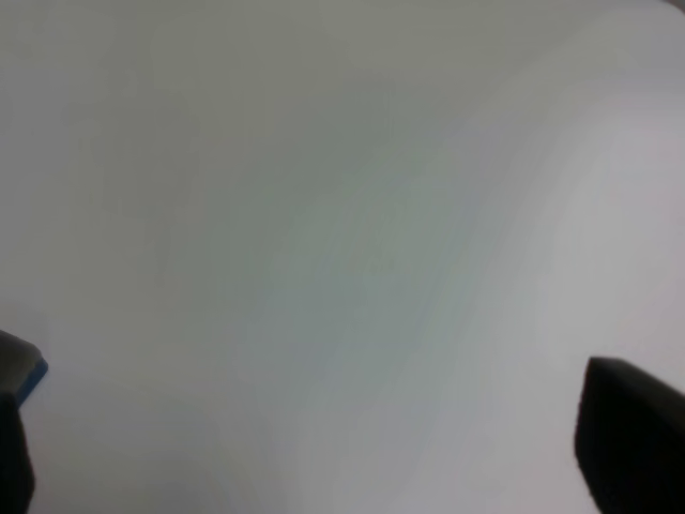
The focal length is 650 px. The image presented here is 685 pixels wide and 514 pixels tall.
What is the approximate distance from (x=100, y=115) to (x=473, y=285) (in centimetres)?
32.1

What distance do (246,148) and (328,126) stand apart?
0.218 ft

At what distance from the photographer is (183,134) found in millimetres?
513

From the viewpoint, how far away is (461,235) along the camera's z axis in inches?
18.19

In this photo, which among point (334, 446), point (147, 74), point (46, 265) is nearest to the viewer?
point (334, 446)

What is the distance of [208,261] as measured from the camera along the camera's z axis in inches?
17.64

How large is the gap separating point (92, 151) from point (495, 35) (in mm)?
352

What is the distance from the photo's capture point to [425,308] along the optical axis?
0.43 metres

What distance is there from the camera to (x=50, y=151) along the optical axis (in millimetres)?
502

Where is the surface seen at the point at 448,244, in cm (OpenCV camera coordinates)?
(7.0, -1.8, 45.7)

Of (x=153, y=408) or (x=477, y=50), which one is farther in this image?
(x=477, y=50)

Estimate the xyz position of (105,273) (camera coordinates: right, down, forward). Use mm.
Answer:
(-163, 2, 442)

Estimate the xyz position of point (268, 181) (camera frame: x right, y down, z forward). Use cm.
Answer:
(-6.0, -6.6, 48.8)

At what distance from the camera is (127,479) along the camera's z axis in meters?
0.37

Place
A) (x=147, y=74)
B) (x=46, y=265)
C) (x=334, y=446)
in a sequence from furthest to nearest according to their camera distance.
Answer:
(x=147, y=74)
(x=46, y=265)
(x=334, y=446)

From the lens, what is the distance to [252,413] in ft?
1.27

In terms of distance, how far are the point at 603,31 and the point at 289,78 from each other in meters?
0.28

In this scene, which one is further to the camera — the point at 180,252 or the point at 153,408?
the point at 180,252

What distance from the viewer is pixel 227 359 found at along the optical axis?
1.338 ft

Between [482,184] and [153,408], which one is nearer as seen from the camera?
[153,408]

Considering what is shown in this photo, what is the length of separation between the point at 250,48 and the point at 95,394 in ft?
1.06

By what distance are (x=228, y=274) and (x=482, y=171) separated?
0.20 metres

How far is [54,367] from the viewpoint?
404 millimetres
